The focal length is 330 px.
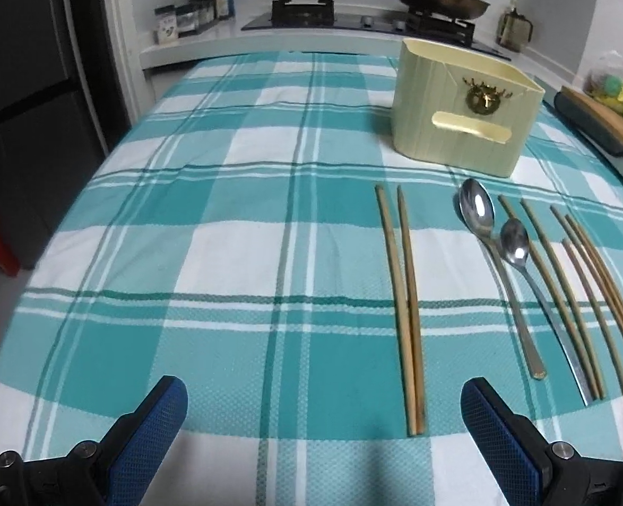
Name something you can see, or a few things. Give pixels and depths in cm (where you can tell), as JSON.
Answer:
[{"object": "teal checked tablecloth", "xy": [230, 264], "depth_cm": 24.4}, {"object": "cream utensil holder", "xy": [462, 112], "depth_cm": 29.9}, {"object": "dark fridge", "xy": [7, 73]}]

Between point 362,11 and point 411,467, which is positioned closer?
point 411,467

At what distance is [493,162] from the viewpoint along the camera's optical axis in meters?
0.333

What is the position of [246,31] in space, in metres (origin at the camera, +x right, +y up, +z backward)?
(-0.169, 0.576, -0.691)

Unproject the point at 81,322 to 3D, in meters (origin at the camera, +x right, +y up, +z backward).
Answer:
(-0.179, -0.048, -0.204)

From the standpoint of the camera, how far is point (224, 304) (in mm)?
220

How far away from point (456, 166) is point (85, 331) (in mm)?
404

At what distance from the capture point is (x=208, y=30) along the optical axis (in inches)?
30.12

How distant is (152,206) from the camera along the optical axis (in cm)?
29.5

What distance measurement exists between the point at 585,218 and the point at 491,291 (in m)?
0.235

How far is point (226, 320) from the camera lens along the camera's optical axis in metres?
0.212

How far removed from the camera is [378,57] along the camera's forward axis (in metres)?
0.660

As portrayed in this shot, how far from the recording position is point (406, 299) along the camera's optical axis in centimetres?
22.6

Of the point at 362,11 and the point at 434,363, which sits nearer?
the point at 434,363

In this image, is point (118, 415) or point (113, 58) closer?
point (118, 415)

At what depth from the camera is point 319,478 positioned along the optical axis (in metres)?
0.143

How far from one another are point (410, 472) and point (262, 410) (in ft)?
0.301

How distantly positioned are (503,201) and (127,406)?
386mm
